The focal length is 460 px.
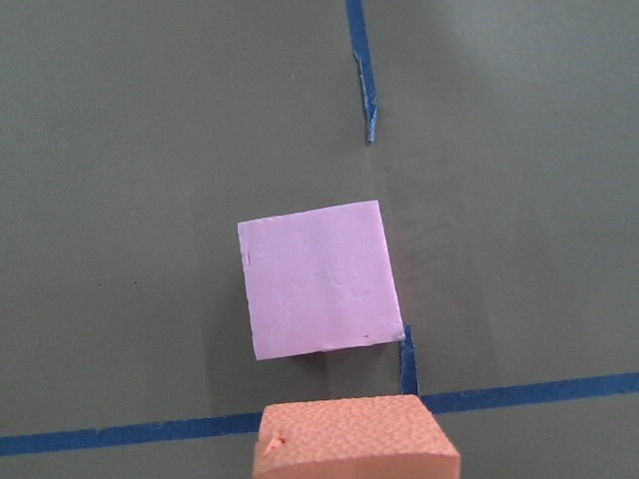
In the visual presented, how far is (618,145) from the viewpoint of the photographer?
0.259 m

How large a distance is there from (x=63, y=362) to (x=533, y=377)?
0.831 ft

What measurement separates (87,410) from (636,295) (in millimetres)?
300

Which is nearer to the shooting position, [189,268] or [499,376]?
[499,376]

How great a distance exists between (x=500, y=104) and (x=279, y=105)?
129 millimetres

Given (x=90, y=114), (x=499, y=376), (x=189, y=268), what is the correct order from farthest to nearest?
(x=90, y=114) → (x=189, y=268) → (x=499, y=376)

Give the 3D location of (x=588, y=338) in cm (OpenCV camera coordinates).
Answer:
(14.0, 5.1, 24.1)

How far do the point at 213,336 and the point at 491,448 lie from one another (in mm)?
156

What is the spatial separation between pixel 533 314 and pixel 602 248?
0.172 feet

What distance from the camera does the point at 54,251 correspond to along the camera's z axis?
0.269 meters

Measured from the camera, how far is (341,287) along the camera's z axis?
195 millimetres

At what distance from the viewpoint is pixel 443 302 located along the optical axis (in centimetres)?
24.9

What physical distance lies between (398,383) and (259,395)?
0.243ft

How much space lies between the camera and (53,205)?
27.4 centimetres

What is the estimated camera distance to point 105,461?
245 mm

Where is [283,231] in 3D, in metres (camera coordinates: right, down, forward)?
(-0.016, -0.005, 0.202)

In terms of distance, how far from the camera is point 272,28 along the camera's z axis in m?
0.287

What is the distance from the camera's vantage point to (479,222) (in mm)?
256

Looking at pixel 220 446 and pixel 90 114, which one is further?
pixel 90 114

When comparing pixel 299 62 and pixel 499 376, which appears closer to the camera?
pixel 499 376

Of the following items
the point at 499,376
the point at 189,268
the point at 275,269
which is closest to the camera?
the point at 275,269

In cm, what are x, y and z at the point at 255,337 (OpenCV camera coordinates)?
(-2.7, 4.0, 19.4)

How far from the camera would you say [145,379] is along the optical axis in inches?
9.92
